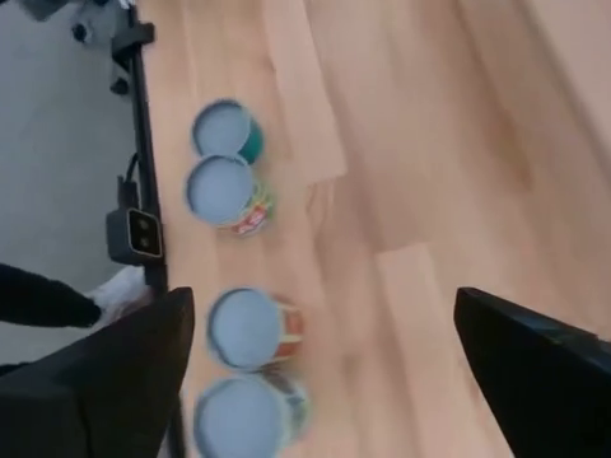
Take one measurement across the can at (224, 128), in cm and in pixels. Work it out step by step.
Real size ≈ 6.8 cm
Endpoints: (193, 123), (263, 135)
Size in the image = √((263 − 193)² + (135 − 123)²) = 71 px
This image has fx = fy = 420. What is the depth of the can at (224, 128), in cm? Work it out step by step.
Depth = focal length × real size ÷ size in the image = 420 × 6.8 ÷ 71 = 40.2 cm
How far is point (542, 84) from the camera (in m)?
0.34
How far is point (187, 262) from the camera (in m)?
0.40
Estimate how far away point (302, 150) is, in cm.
39.3
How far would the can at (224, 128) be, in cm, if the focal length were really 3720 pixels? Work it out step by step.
Depth = focal length × real size ÷ size in the image = 3720 × 6.8 ÷ 71 = 356.3 cm
